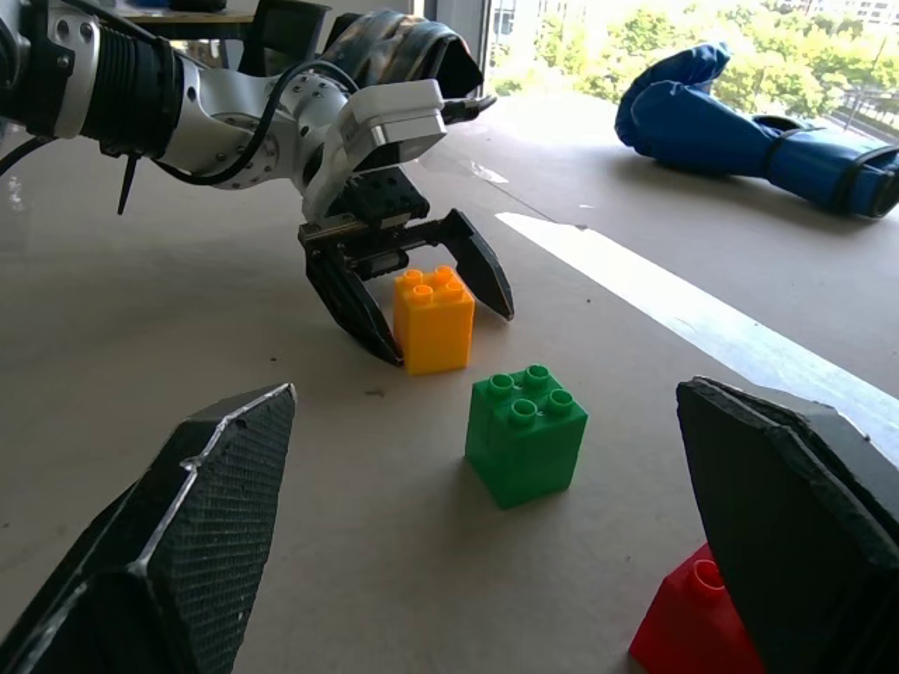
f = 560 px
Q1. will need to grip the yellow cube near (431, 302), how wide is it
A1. 37 mm

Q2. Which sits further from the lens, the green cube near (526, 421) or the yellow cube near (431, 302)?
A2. the yellow cube

